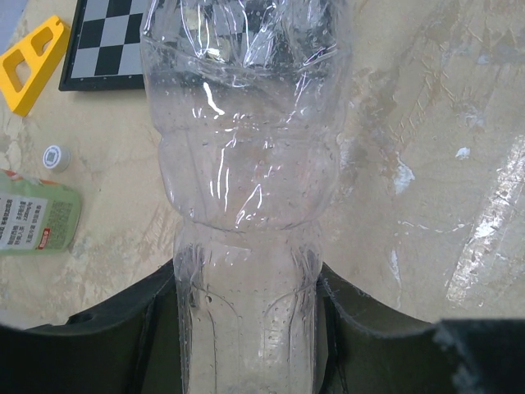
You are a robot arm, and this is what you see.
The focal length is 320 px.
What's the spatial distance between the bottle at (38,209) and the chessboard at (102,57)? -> ~18.1 cm
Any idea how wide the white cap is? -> ~3.2 cm
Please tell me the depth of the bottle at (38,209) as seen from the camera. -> ~31.3 cm
